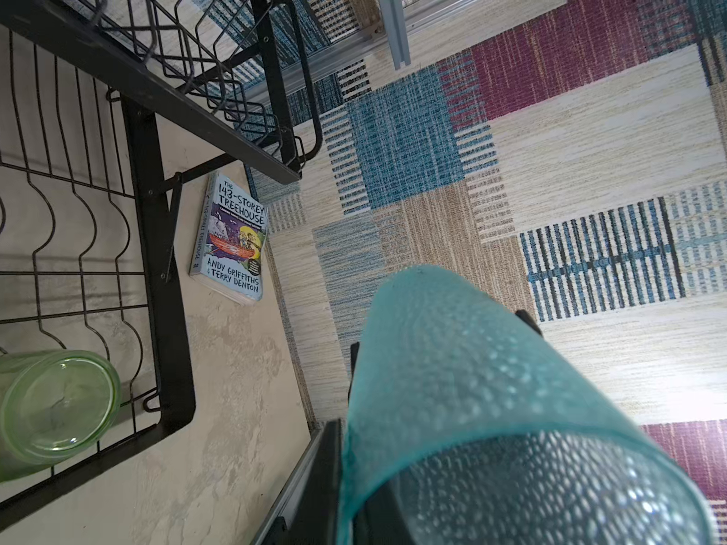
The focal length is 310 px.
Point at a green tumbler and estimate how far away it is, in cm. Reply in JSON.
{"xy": [21, 409], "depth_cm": 17.8}
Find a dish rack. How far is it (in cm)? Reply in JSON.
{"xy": [27, 273], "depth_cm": 27.1}
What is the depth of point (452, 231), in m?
0.604
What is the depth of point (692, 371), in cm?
51.5
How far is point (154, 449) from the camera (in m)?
0.350
